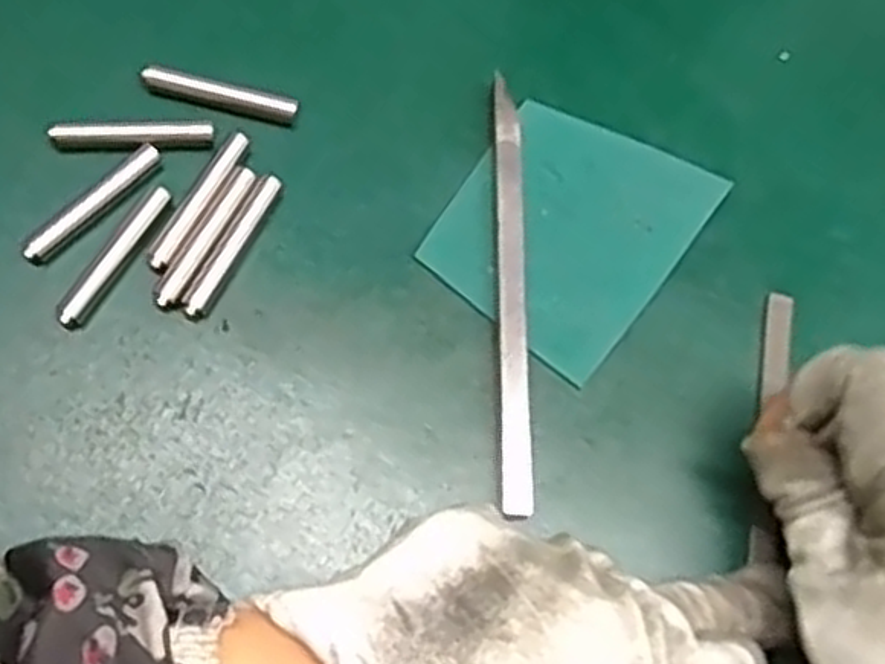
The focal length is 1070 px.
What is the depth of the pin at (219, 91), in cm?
32.6
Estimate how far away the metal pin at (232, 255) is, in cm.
31.2
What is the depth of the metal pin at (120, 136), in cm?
32.1
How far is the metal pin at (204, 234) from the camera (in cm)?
31.2
